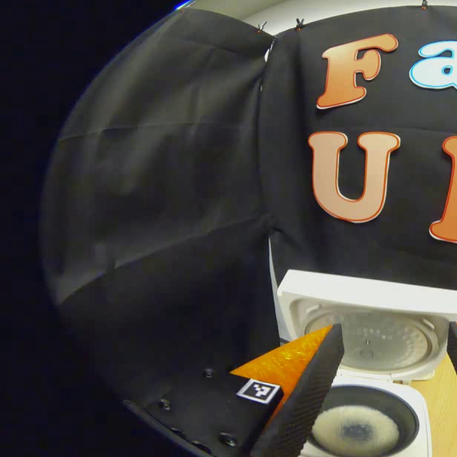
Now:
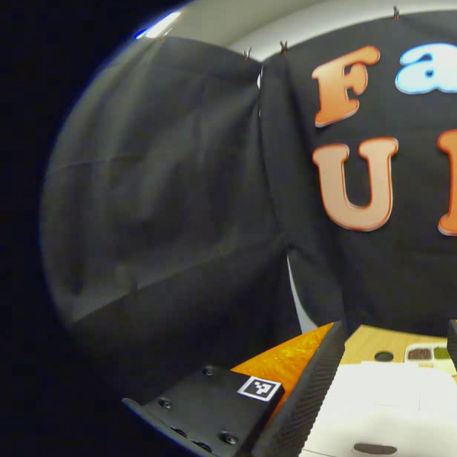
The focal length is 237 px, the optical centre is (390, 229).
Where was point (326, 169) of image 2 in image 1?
[320, 155]
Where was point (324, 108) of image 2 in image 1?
[329, 91]
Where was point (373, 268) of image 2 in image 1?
[355, 262]
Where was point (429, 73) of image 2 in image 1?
[446, 70]
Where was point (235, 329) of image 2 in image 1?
[210, 310]
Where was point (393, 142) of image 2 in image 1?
[395, 138]
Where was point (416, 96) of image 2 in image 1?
[429, 90]
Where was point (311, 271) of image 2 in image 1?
[291, 257]
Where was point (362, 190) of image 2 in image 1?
[355, 182]
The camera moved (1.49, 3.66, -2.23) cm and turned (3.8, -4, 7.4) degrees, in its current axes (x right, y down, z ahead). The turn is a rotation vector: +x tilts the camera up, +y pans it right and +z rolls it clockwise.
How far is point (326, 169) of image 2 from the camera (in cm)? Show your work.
Same point in image 1: (320, 155)
Lens distortion: too large to triangulate
Depth ≈ 78.0 cm
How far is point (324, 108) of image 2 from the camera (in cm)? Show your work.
Same point in image 1: (329, 91)
Lens distortion: too large to triangulate
Depth ≈ 71.5 cm
